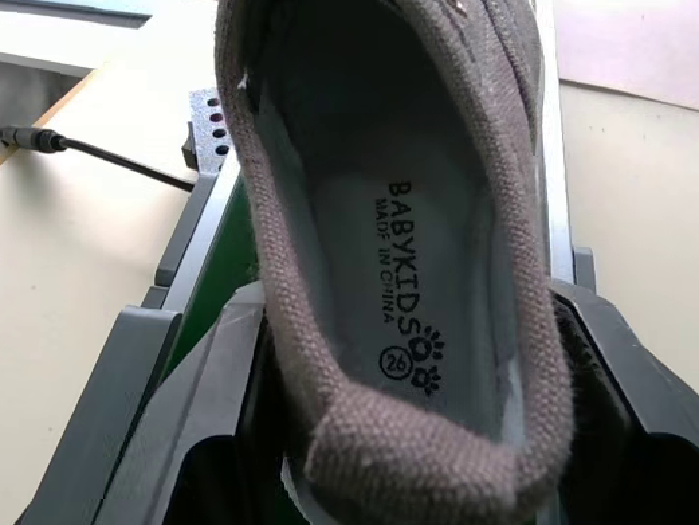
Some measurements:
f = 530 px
Give an estimate of the distance between the point at (114, 297) and the point at (141, 351). Use mm. Answer: 93 millimeters
Give an estimate of the distance between the point at (395, 228) and the point at (527, 406). Use mm. Answer: 54 millimeters
Give an estimate of the distance between the point at (650, 304) and the point at (66, 125). Use mm. Answer: 271 millimeters
From where this photo was taken, how far away is the point at (114, 297)? Use mm. Answer: 196 millimeters
Along the camera's depth axis, how much farther is the point at (66, 125) than the point at (527, 406)? Use mm. Answer: 193 millimeters
how far away is the point at (395, 228) from the camera in this shot
Use mm. Answer: 110 millimeters
